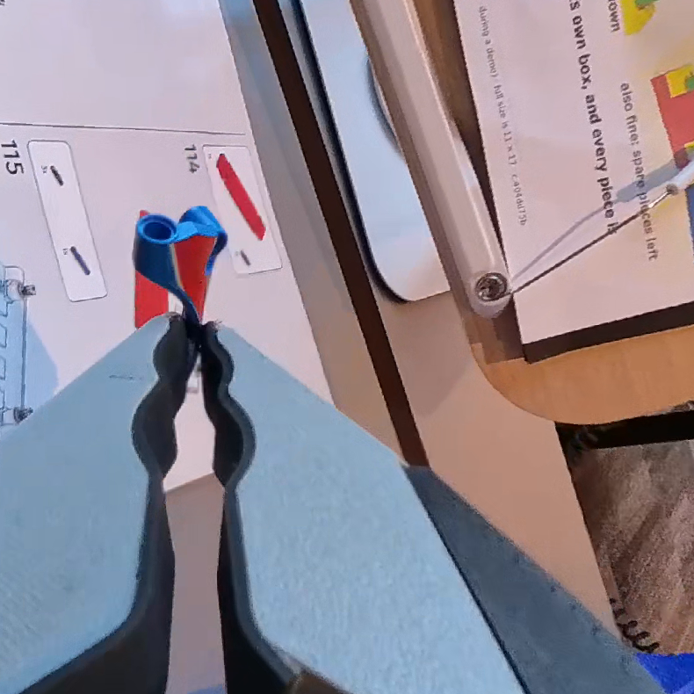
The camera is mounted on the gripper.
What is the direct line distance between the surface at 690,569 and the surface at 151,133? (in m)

2.955

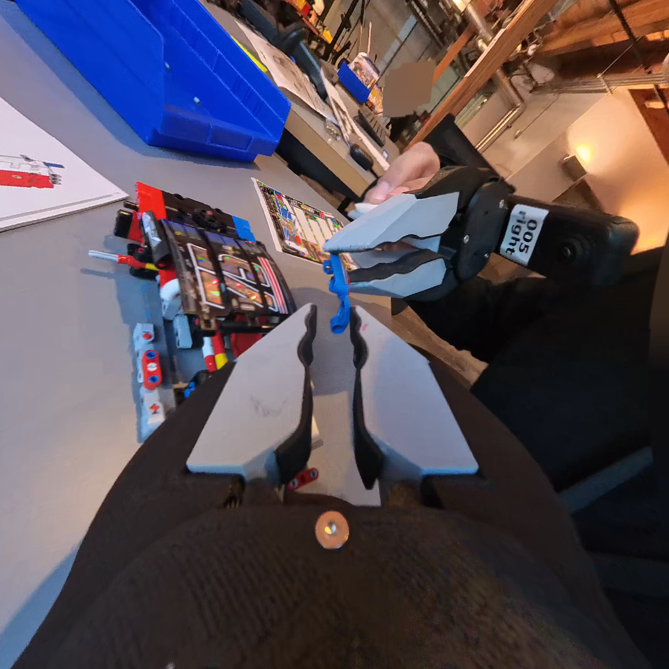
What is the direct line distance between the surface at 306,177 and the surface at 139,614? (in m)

0.683

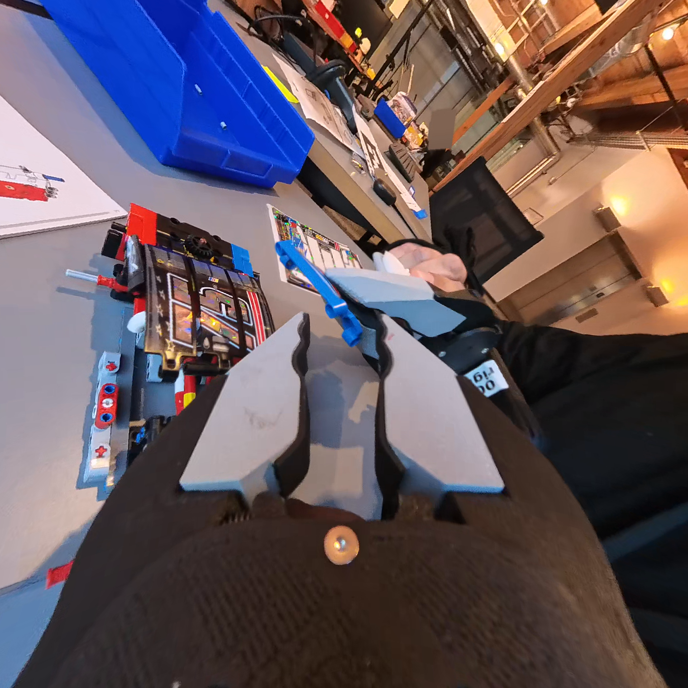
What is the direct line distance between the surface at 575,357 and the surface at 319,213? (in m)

0.472

